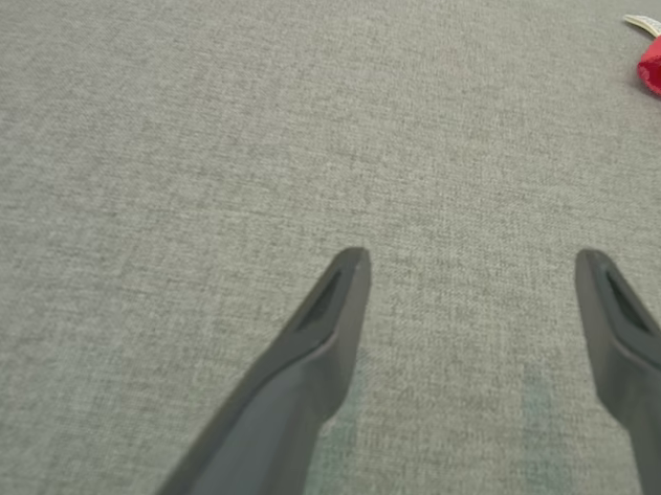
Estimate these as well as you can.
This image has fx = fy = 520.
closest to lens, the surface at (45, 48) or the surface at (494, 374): the surface at (494, 374)
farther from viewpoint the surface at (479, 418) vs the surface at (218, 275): the surface at (218, 275)
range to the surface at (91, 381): 12.5 cm
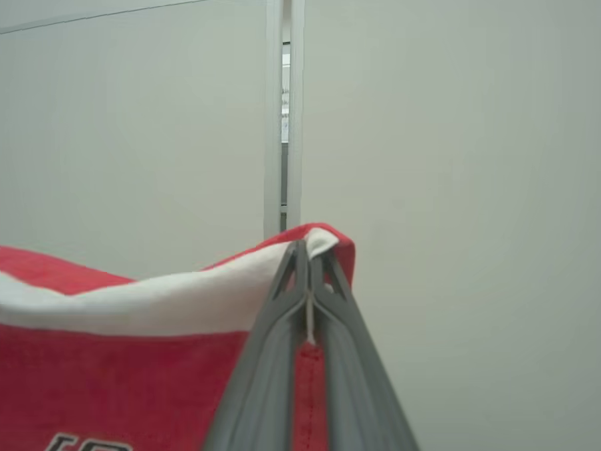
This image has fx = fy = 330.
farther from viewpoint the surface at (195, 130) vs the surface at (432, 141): the surface at (195, 130)
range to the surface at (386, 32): 66.8 cm
